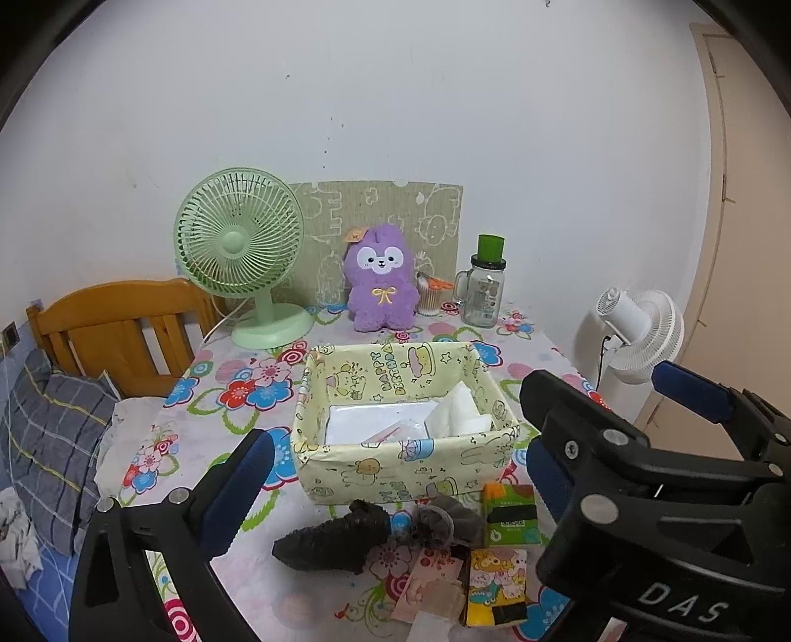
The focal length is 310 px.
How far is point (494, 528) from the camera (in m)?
0.230
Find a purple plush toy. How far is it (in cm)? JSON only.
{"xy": [377, 263], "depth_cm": 57.1}
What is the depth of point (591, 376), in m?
0.962
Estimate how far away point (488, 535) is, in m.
0.226
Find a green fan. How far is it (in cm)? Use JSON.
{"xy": [240, 228], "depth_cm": 37.4}
